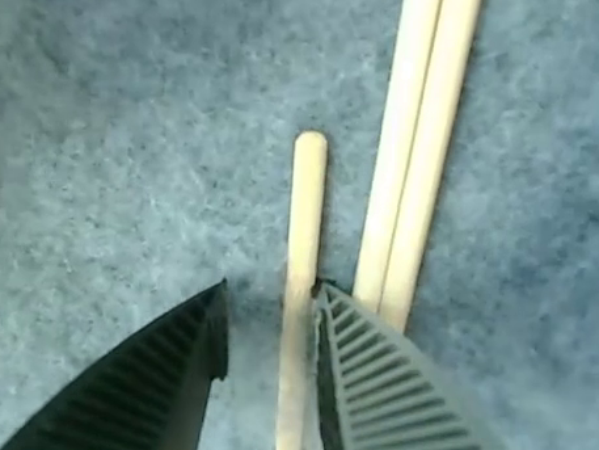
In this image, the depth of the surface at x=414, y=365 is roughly 10.0cm.
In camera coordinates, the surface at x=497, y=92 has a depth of 10.4cm.
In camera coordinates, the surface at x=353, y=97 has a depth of 10.4cm.
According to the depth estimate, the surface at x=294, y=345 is 12.6cm from the camera.
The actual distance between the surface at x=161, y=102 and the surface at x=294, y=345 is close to 5.8cm.
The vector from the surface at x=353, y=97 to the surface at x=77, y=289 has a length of 6.7cm.
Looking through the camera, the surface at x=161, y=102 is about 10.3cm away.
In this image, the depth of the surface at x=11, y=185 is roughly 10.9cm.
